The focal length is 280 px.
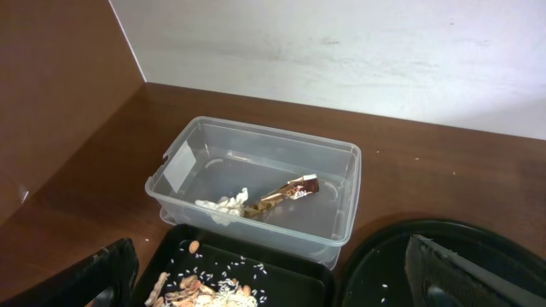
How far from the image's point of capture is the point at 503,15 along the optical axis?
0.46m

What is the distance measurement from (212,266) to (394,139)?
0.46 meters

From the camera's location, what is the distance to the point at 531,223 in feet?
1.54

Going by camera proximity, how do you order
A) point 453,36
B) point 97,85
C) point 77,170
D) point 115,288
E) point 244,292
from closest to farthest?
point 115,288 → point 244,292 → point 453,36 → point 77,170 → point 97,85

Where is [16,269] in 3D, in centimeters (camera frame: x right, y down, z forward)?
(-42.6, 19.0, 45.6)

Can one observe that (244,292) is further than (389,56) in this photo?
No

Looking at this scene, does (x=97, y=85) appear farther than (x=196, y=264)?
Yes

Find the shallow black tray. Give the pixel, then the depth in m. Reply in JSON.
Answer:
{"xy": [290, 264], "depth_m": 0.426}

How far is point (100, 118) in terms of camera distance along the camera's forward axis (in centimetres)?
68.3

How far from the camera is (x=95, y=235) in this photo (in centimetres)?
49.0

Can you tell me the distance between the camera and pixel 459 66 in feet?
1.75

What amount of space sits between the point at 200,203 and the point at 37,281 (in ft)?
0.94

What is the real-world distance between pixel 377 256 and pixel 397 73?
374 millimetres

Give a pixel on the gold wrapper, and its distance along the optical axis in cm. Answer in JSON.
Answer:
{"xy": [288, 192], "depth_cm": 48.9}

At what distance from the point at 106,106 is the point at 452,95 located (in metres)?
0.81

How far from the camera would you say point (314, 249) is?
15.24 inches

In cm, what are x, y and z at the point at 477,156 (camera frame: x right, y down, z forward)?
(42.4, 0.5, 57.2)

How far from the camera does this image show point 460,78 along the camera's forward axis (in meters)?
0.55

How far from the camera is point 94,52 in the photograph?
0.64 metres
